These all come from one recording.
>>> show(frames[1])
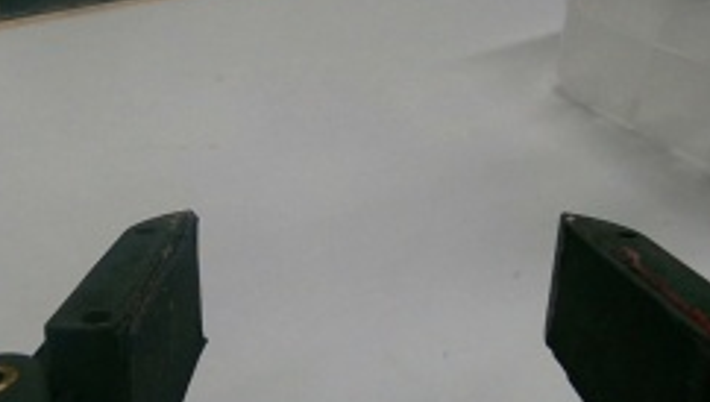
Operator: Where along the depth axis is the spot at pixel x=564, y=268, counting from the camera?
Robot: 10.0 cm
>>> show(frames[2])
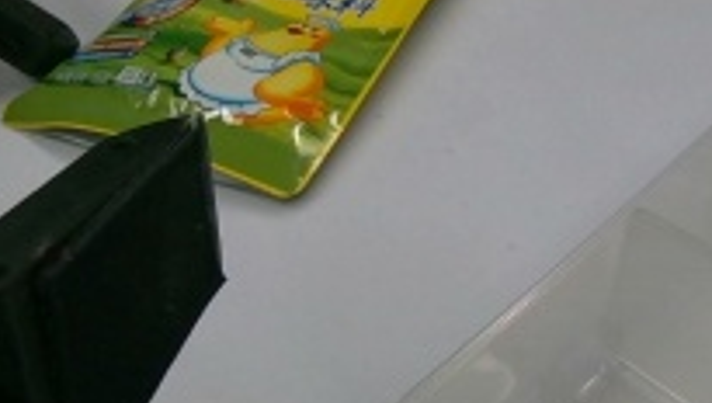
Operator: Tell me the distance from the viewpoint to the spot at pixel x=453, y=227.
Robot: 26.2 cm
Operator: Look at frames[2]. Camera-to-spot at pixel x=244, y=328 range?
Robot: 24.8 cm
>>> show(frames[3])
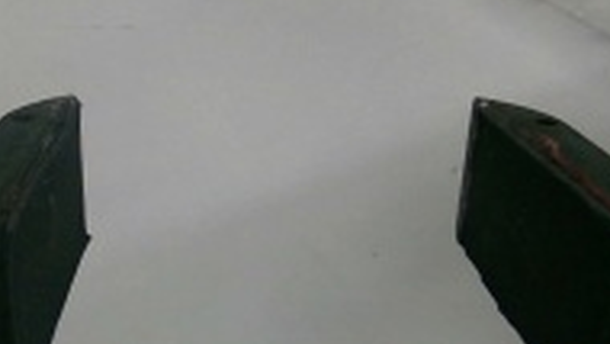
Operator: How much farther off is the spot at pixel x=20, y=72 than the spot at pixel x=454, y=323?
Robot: 5.0 cm
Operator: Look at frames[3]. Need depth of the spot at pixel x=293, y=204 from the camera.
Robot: 24.6 cm
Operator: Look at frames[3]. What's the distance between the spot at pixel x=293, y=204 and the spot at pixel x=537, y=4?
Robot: 20.0 cm
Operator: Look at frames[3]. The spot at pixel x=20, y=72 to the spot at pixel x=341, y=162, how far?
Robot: 13.6 cm
